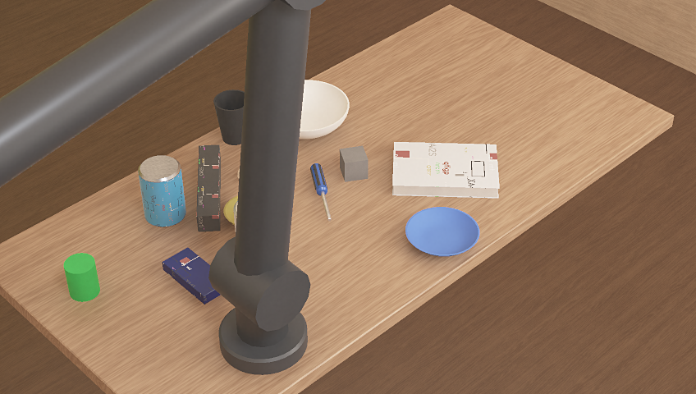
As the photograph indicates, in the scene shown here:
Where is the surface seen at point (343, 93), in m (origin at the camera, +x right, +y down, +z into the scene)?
(-0.009, -0.202, 2.366)

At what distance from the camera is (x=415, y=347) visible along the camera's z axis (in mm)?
3195

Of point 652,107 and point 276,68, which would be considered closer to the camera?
point 276,68

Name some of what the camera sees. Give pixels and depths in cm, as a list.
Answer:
- cup (230,115): 226.2 cm
- box (191,274): 201.1 cm

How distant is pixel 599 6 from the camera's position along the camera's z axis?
4367mm

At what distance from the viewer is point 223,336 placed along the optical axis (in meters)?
1.880

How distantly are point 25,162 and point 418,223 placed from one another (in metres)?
0.922

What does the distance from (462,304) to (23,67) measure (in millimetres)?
1880

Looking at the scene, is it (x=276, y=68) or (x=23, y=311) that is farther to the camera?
(x=23, y=311)

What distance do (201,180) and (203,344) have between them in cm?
37.2

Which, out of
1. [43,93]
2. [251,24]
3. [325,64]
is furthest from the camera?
[325,64]

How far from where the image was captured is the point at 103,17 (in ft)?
14.762

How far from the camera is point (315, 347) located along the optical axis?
1.908 meters

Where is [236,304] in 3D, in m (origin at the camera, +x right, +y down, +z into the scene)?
(-0.166, 0.160, 1.801)

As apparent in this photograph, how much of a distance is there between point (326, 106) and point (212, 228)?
1.349 feet

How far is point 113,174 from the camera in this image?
3.773 metres

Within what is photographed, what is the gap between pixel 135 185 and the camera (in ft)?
7.305

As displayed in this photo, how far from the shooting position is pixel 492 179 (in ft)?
7.204
